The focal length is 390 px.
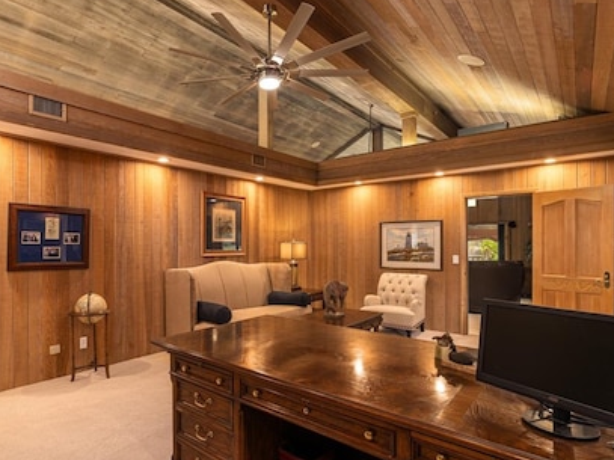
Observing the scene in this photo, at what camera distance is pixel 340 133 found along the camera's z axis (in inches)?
348

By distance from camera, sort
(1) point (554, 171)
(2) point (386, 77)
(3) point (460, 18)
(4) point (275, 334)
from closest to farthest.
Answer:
(4) point (275, 334)
(3) point (460, 18)
(2) point (386, 77)
(1) point (554, 171)

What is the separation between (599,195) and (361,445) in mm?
5113

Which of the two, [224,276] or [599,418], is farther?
[224,276]

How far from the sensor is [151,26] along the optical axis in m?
4.50

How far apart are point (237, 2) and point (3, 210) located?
3.16 meters

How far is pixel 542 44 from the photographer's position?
3547 millimetres

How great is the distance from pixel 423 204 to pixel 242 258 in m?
3.05

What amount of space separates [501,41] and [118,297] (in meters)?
4.62

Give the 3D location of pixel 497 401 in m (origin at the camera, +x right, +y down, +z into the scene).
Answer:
(0.70, 0.66, 1.58)

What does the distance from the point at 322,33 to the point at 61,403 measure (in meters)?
3.98

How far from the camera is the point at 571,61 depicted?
381 cm

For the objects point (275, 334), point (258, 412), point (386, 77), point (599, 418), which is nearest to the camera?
point (599, 418)

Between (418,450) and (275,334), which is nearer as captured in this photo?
(418,450)

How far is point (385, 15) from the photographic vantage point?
3407 mm

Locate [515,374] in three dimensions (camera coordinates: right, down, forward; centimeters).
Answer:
(74, 53, 152)

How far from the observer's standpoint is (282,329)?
8.99 ft

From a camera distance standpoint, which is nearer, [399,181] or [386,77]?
[386,77]

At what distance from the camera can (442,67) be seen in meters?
4.53

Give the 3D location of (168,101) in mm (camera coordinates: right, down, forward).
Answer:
(-2131, -1923, 5805)

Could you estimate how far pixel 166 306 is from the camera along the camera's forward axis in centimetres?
496

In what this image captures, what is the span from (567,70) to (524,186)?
85.6 inches

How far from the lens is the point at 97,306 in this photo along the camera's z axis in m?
3.91
